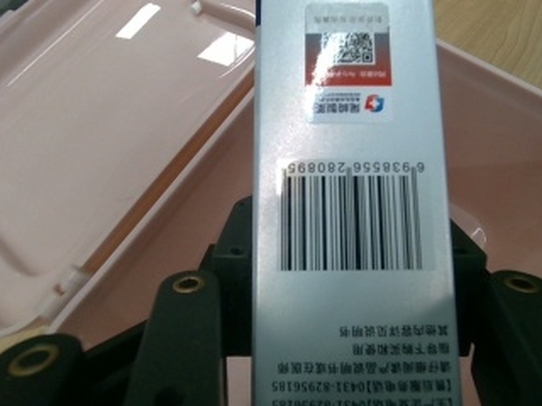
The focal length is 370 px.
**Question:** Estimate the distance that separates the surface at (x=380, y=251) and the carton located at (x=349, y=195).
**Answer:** 0.012 m

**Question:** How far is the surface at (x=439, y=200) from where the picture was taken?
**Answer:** 0.071 m

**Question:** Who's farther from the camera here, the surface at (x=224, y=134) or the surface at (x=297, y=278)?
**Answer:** The surface at (x=224, y=134)

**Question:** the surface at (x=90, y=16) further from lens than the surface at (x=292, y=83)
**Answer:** Yes

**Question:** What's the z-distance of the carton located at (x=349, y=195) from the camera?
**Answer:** 0.072 m

